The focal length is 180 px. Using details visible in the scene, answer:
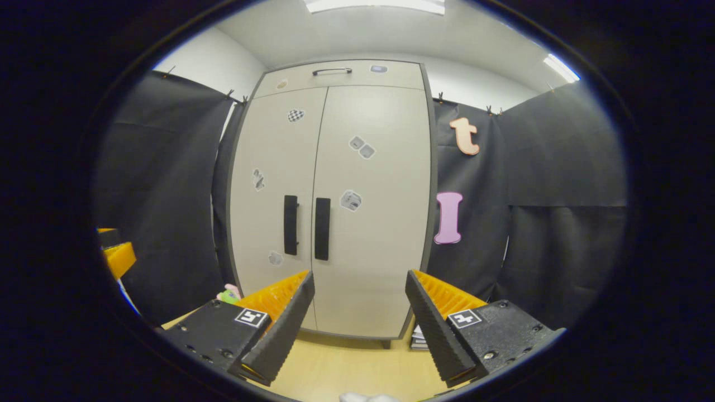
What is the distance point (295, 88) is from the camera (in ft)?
1.249

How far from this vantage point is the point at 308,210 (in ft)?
1.270

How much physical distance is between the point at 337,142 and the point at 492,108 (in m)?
1.289

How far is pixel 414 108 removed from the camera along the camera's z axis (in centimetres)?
35.2

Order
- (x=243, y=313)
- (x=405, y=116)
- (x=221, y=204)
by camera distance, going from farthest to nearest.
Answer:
(x=221, y=204) > (x=405, y=116) > (x=243, y=313)

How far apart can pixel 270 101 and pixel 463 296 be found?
0.598m

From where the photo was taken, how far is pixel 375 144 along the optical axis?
1.193 feet

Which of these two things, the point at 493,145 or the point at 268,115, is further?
the point at 493,145

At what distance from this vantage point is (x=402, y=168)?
36.0 cm

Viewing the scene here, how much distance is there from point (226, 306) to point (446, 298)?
13.3cm

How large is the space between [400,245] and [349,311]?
0.250 m

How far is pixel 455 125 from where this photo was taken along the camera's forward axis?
870 millimetres

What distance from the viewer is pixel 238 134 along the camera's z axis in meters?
0.381

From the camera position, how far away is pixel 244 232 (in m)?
0.398

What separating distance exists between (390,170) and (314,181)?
16.6cm

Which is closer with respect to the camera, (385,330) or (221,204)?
(385,330)

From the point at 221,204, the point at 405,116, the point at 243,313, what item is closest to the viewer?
the point at 243,313

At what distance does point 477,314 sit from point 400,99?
466 mm

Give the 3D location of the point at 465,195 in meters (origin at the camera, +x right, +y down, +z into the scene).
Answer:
(0.592, -0.067, 0.880)

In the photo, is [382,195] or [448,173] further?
[448,173]

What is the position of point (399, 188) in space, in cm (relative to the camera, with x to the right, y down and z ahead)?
(8.3, -4.0, 36.2)

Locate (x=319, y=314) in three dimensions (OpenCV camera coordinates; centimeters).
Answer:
(-11.3, 34.8, 40.9)

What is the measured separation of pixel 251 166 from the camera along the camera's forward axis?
384 millimetres
